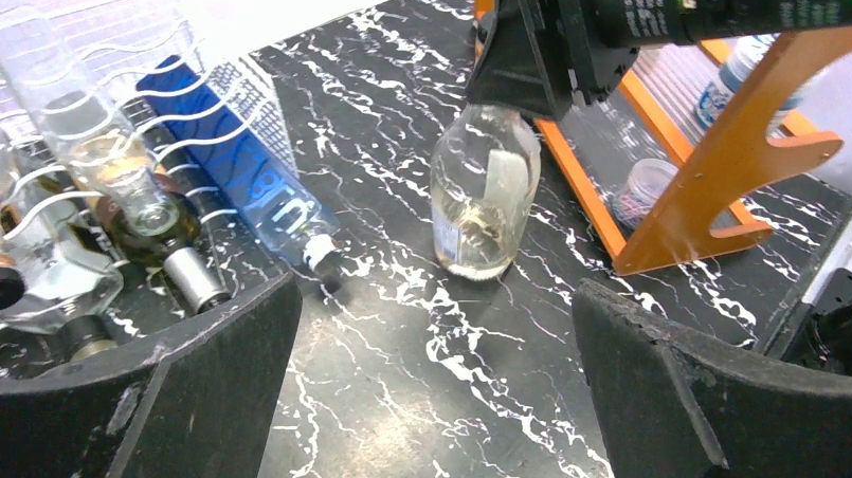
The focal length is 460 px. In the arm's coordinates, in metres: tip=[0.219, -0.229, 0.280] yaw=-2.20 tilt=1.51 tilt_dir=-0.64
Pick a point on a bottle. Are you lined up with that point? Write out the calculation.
Bottle: pixel (484, 165)
Spot straight below the gripper: (401, 448)
Error right in the image ≈ 0.049 m
Error up in the image ≈ 0.169 m
Image right, in the arm's axes = (cos(yaw), sin(yaw)) = (cos(-2.20), sin(-2.20)) = (-0.589, -0.808)
Image up, in the arm's axes = (-sin(yaw), cos(yaw)) = (0.808, -0.589)
Move = error right · image right + error up · image up = 0.049 · (-0.589, -0.808) + 0.169 · (0.808, -0.589) = (0.108, -0.139) m
New position = tip + move = (0.219, -0.229) + (0.108, -0.139) = (0.327, -0.368) m
Length of the move = √(0.108² + (-0.139)²) = 0.176 m
Lined up (within 0.02 m)? 0.176 ≥ 0.02, so no
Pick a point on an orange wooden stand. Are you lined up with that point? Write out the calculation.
Orange wooden stand: pixel (740, 160)
Spot straight below the gripper: (401, 448)
Error right in the image ≈ 0.248 m
Error up in the image ≈ 0.176 m
Image right, in the arm's axes = (cos(yaw), sin(yaw)) = (cos(-2.20), sin(-2.20)) = (-0.589, -0.808)
Image up, in the arm's axes = (-sin(yaw), cos(yaw)) = (0.808, -0.589)
Move = error right · image right + error up · image up = 0.248 · (-0.589, -0.808) + 0.176 · (0.808, -0.589) = (-0.004, -0.304) m
New position = tip + move = (0.219, -0.229) + (-0.004, -0.304) = (0.215, -0.533) m
Length of the move = √((-0.004)² + (-0.304)²) = 0.304 m
Lined up (within 0.02 m)? 0.304 ≥ 0.02, so no
